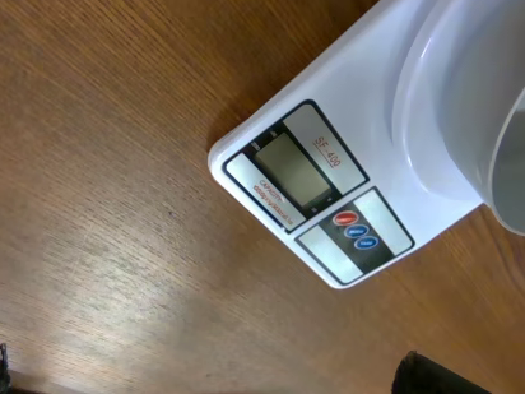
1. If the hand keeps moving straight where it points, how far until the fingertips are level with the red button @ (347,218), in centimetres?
about 15.5 centimetres
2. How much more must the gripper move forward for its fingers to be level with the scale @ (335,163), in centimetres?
about 14.3 centimetres
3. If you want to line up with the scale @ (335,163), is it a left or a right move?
right
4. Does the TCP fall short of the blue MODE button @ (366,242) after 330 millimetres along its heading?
no
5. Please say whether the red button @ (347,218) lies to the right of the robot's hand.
yes
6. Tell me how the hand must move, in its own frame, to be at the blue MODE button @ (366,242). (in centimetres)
10.3 centimetres right; 5.4 centimetres down; 16.4 centimetres forward
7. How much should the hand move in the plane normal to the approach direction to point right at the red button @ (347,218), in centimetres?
8.5 centimetres right; 3.3 centimetres down
